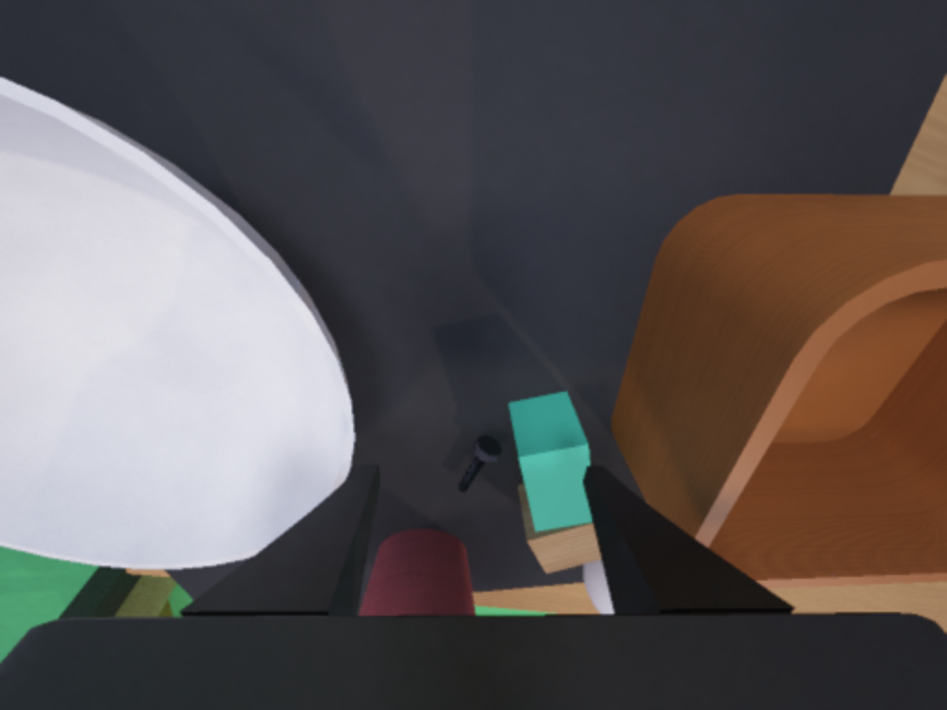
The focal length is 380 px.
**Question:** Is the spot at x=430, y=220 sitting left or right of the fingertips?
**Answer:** left

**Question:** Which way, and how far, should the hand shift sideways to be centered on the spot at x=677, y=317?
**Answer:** 0.073 metres to the right

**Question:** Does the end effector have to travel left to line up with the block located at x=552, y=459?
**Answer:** no

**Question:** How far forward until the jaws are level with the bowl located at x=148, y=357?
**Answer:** about 0.059 metres

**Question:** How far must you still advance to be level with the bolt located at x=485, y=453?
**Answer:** about 0.053 metres

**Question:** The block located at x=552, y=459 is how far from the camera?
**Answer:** about 0.162 metres

